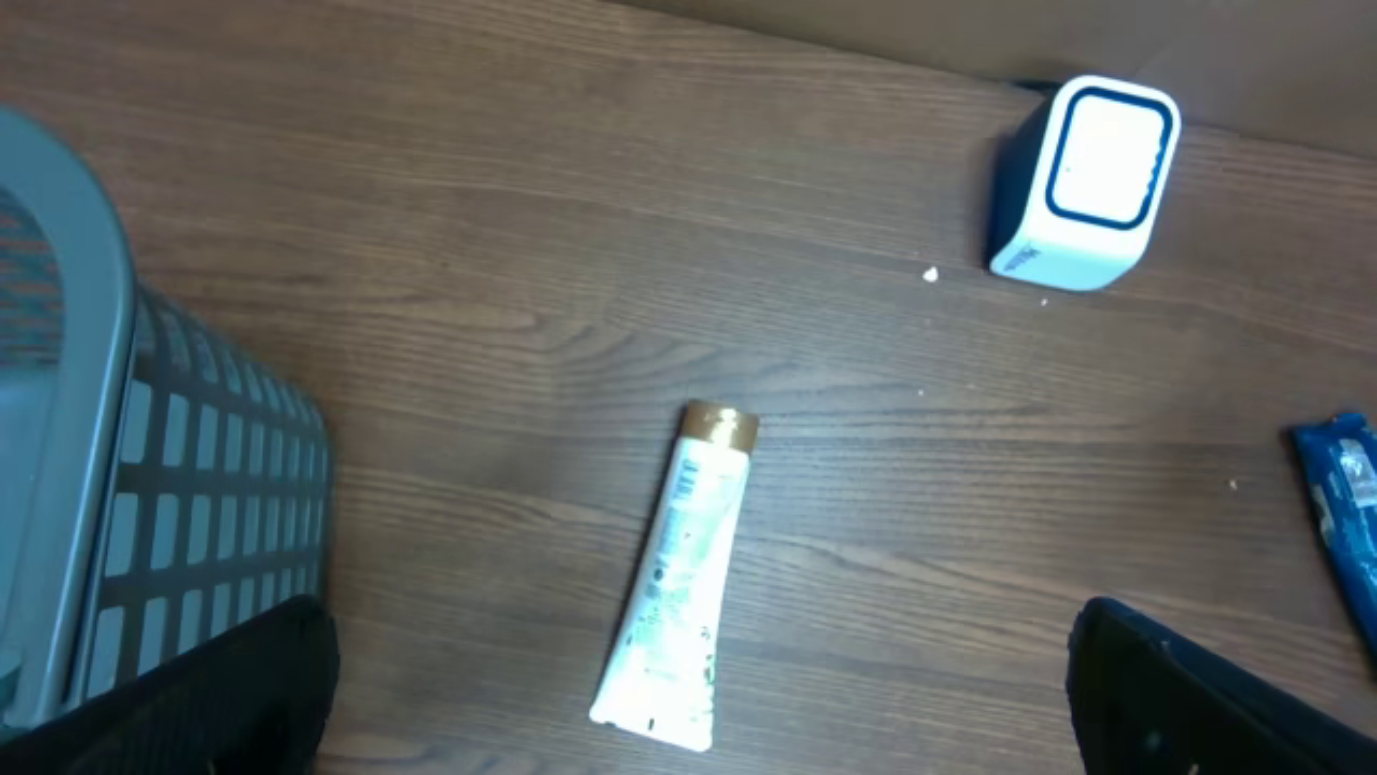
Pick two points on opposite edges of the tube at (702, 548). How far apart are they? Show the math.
Real size ≈ 20.9 cm
Edges: (648, 735), (742, 414)
Size in the image = √((742 - 648)² + (735 - 414)²) = 334 px
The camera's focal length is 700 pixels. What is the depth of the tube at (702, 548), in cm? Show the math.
Depth = focal length × real size / size in the image = 700 × 20.9 / 334 = 43.8 cm
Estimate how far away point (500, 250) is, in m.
0.494
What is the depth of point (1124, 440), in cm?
50.8
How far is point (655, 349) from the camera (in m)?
0.491
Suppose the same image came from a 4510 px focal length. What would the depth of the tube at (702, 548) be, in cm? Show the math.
Depth = focal length × real size / size in the image = 4510 × 20.9 / 334 = 282.2 cm
